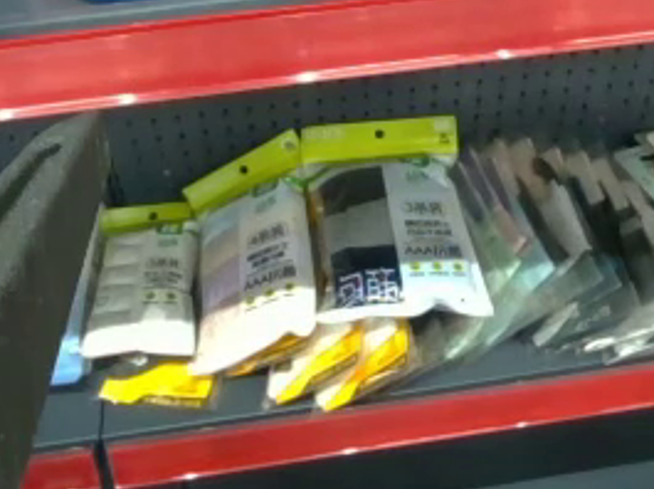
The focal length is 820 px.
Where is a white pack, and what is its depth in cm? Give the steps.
Position in the image: (144, 312)
Edge pixels: (97, 281), (193, 281)
Size in the image = 193 - 97 = 96 px
Physical size ≈ 8.6 cm
Depth = focal length · physical size / size in the image = 820 · 8.6 / 96 = 73.5 cm
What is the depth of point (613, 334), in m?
0.705
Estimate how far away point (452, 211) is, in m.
0.725
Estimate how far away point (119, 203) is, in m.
0.850
